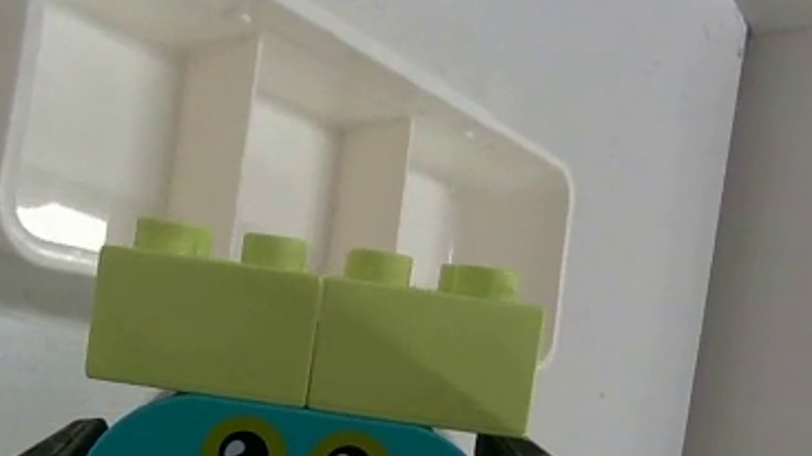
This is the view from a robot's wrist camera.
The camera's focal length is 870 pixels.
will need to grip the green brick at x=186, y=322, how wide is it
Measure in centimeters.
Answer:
about 1.8 centimeters
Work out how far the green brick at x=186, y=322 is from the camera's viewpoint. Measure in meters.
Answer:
about 0.119 meters
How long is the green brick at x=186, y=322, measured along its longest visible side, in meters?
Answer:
about 0.031 meters
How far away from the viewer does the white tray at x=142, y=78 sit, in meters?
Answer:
about 0.292 meters
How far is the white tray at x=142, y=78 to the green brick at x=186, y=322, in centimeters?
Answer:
about 19.8 centimeters
